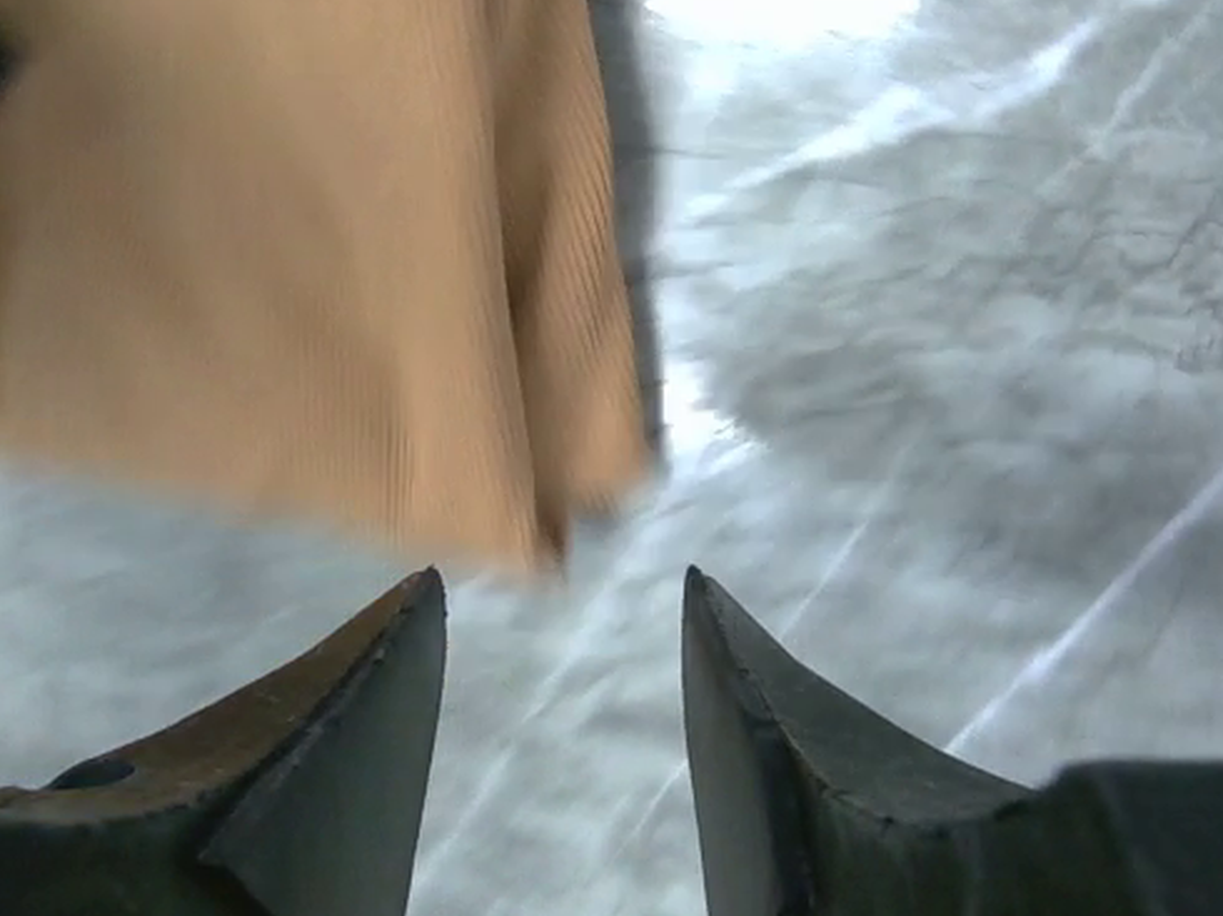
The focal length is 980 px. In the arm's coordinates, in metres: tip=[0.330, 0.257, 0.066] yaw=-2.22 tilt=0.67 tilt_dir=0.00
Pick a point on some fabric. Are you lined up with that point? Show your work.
Fabric: at (265, 253)
Spot straight below the gripper: (689, 481)
Offset right in the picture ≈ -0.089 m
Offset up in the picture ≈ 0.041 m
Picture right, in the arm's axes = (cos(yaw), sin(yaw)) = (cos(-2.22), sin(-2.22)) = (-0.605, -0.797)
Picture up, in the arm's axes = (-sin(yaw), cos(yaw)) = (0.797, -0.605)
Move = offset right · picture right + offset up · picture up = -0.089 · (-0.605, -0.797) + 0.041 · (0.797, -0.605) = (0.087, 0.046) m
New position = tip + move = (0.330, 0.257) + (0.087, 0.046) = (0.417, 0.303) m
Distance to move = √(0.087² + 0.046²) = 0.098 m
Lined up (within 0.02 m)? 0.098 ≥ 0.02, so no
